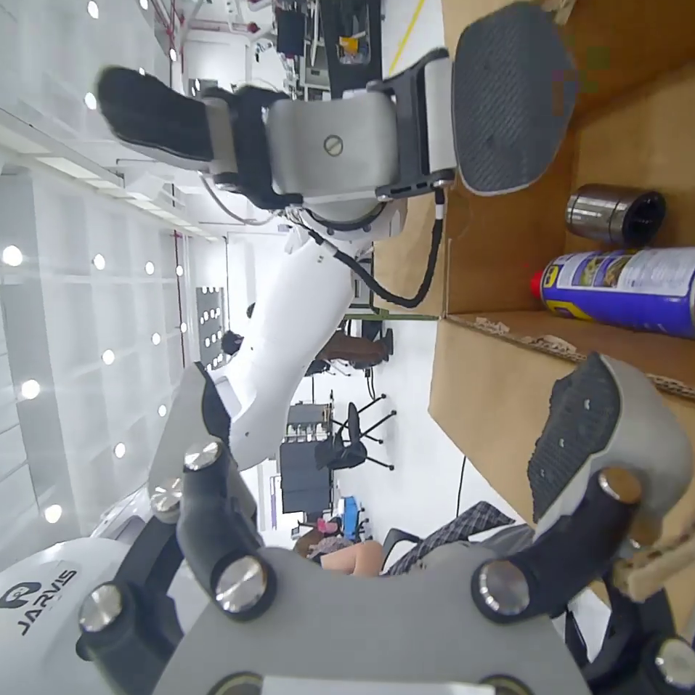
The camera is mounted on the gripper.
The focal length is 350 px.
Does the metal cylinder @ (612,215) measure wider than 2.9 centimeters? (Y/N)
Y.

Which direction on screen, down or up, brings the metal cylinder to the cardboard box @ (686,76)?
up

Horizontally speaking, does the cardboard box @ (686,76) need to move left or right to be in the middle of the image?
left

